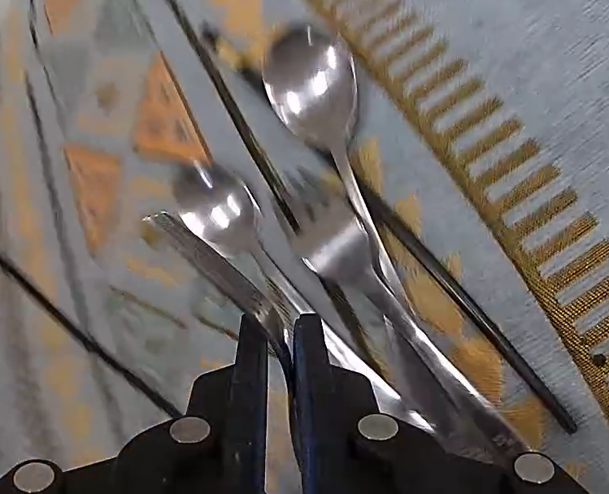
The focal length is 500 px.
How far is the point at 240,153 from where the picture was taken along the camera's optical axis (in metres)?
0.21

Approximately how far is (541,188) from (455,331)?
5.5 centimetres

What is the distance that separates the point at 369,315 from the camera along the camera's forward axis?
0.568ft

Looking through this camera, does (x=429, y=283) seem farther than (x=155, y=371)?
No

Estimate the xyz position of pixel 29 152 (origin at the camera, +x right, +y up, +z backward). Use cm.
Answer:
(-18.9, 6.3, -30.5)

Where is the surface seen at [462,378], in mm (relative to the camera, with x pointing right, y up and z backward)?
(51, -43, -154)

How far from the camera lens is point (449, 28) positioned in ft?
0.58

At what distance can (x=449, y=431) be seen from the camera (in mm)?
151

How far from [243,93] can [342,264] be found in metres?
0.10

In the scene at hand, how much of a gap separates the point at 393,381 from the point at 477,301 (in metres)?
0.04

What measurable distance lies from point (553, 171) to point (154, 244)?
0.571ft

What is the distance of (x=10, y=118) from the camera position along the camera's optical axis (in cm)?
33.1

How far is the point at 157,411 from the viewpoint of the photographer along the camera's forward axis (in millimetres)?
211

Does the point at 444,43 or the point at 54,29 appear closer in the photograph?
the point at 444,43

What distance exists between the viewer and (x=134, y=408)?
0.714ft

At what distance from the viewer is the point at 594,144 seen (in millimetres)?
144

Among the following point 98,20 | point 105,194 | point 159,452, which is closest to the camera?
point 159,452

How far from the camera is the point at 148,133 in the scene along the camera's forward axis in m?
0.25

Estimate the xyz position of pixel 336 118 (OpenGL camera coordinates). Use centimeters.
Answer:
(1.2, 4.9, -18.8)

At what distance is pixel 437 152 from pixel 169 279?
5.03 inches

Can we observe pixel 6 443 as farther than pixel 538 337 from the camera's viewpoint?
Yes

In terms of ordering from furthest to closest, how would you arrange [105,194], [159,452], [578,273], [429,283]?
[105,194] > [429,283] > [578,273] > [159,452]

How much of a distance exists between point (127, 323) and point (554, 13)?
0.751 ft
